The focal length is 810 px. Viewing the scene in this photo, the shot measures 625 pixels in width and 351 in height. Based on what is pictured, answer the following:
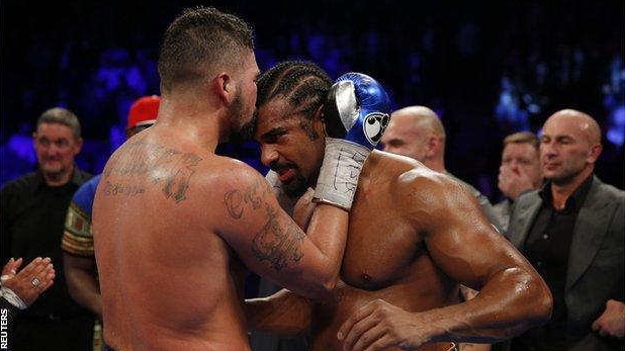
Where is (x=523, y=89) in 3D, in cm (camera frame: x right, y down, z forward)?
(149, -61, 571)

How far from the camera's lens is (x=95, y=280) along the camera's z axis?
122 inches

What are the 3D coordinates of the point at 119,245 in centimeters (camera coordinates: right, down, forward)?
(-36, 13, 152)

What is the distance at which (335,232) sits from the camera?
1588 mm

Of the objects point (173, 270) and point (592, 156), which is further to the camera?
point (592, 156)

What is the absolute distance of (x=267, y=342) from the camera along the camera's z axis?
10.4ft

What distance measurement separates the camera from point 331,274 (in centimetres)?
155

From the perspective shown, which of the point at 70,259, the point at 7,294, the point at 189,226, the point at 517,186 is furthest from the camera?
the point at 517,186

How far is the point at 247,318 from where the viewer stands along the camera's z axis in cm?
185

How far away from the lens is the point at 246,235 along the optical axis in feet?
4.87

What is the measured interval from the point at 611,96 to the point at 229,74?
4.59 m

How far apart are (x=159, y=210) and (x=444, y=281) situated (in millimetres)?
635

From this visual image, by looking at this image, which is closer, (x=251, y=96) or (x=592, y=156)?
(x=251, y=96)

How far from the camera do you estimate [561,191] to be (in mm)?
3514

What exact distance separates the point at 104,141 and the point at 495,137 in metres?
2.61

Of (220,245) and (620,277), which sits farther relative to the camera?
(620,277)

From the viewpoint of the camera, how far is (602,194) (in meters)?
3.37

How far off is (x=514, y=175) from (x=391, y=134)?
928mm

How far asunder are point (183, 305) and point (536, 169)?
10.5 ft

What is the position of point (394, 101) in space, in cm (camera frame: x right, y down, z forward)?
(57, -51, 559)

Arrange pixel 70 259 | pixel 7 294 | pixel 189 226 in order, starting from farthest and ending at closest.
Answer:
pixel 70 259 → pixel 7 294 → pixel 189 226

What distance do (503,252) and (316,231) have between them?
0.37 metres

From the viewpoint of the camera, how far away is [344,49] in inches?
228
